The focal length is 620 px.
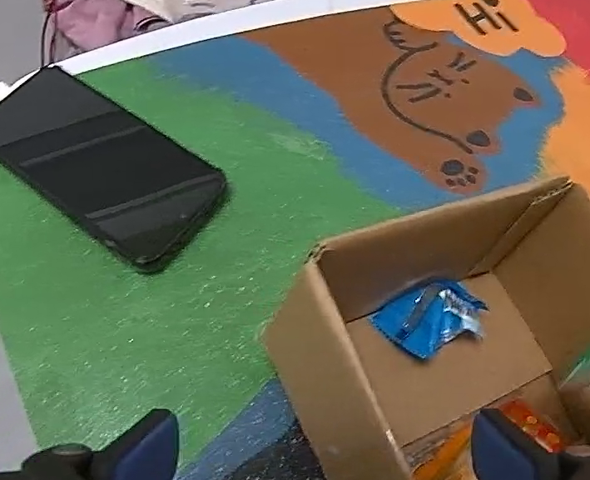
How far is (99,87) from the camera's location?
39.2 cm

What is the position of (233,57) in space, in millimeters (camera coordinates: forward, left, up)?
(426, 44, 129)

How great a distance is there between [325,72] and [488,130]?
0.127 m

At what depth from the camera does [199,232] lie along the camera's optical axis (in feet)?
1.158

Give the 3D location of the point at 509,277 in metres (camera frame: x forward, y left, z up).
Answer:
(0.354, -0.128, -0.021)

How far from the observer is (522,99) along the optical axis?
0.462 m

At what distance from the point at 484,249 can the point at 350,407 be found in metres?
0.139

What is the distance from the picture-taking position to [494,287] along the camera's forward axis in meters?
0.361

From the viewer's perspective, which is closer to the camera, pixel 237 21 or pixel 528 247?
pixel 528 247

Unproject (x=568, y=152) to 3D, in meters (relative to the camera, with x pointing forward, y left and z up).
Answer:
(0.444, -0.210, 0.070)

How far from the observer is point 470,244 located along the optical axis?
30.8 cm

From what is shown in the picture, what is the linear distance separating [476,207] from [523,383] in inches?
4.94

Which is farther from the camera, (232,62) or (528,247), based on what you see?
(232,62)

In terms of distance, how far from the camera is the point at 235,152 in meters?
0.385

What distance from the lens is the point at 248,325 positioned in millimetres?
331

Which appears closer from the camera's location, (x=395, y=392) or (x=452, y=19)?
(x=395, y=392)

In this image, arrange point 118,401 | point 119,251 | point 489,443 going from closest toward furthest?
point 489,443
point 118,401
point 119,251

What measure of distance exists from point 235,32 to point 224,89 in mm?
59

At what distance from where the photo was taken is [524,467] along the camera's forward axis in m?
0.110

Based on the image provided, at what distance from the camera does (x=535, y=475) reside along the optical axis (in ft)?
0.344

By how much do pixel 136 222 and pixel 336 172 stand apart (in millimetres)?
131

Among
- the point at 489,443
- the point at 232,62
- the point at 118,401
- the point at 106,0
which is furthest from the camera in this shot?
the point at 106,0
